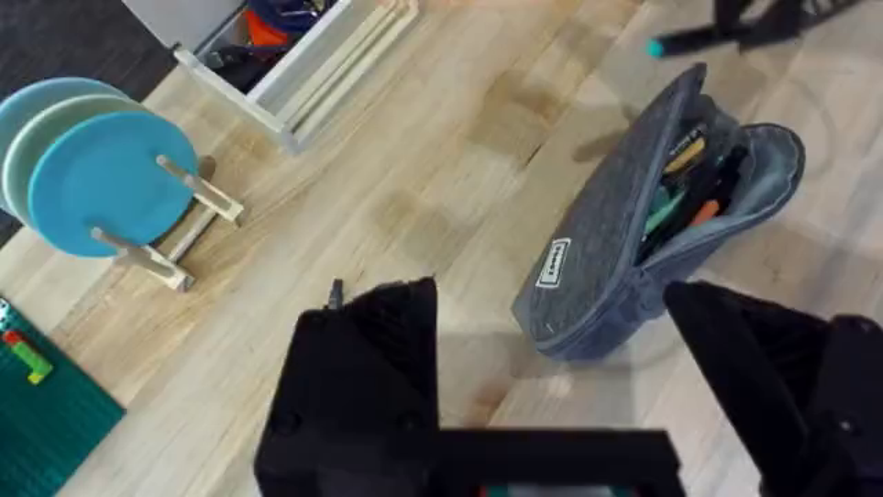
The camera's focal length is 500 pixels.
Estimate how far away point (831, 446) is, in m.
0.095
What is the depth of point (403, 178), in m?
0.423
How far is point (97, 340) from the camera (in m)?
0.395
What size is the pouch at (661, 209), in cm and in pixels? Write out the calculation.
True size ~ 23.1 cm
Opposite edges: (533, 338), (746, 125)
Apparent size = sqrt((746 - 533)**2 + (338 - 125)**2) = 301 px
